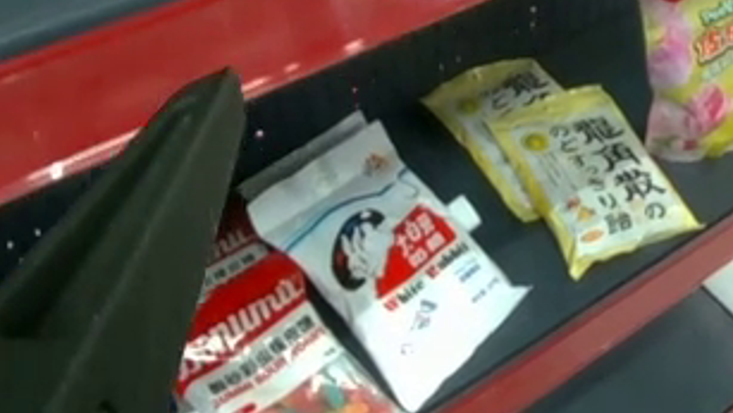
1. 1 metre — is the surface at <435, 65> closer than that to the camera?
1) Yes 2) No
1
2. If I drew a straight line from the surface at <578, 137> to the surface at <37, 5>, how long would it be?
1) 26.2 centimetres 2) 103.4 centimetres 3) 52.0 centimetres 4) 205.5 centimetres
3
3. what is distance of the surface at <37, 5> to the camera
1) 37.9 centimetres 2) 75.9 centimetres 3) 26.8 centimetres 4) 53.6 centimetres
3
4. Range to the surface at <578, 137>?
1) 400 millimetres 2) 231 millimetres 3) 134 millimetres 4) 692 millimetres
4
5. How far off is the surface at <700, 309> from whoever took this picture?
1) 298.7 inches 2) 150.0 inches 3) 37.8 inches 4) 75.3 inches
3
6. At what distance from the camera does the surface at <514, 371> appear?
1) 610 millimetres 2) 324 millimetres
1
